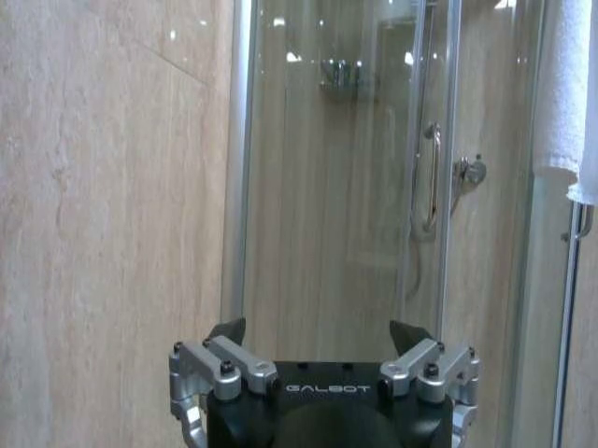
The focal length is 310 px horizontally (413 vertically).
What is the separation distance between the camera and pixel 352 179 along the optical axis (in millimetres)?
626

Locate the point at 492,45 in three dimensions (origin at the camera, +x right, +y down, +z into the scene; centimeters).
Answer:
(80.8, -57.3, 128.3)

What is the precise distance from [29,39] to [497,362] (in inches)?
60.95

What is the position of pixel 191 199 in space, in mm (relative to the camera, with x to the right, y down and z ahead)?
(-216, -36, 579)

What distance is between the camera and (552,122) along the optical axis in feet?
1.64

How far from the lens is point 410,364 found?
0.424 ft

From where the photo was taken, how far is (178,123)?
1.766 ft

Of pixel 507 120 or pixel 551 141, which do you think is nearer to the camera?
pixel 551 141

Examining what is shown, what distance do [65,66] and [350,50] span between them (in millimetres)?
487

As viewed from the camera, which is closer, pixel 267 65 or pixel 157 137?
pixel 157 137

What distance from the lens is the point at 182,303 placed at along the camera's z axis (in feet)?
1.89

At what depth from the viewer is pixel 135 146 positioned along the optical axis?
0.46 metres

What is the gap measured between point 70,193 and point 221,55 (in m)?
0.38

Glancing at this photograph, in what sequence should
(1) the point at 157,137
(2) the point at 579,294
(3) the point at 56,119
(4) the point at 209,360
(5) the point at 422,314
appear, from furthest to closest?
1. (2) the point at 579,294
2. (5) the point at 422,314
3. (1) the point at 157,137
4. (3) the point at 56,119
5. (4) the point at 209,360

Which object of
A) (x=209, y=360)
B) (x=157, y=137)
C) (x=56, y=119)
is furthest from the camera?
(x=157, y=137)

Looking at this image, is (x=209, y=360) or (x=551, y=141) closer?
(x=209, y=360)

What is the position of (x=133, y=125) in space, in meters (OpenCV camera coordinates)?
(-0.257, -0.112, 0.452)

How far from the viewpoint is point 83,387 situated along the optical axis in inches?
16.04

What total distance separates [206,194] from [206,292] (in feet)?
0.51

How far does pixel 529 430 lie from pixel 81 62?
1352 millimetres

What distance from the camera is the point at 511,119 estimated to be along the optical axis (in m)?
1.26

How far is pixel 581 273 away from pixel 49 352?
159.8cm

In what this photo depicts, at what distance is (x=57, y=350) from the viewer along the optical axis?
0.37 m
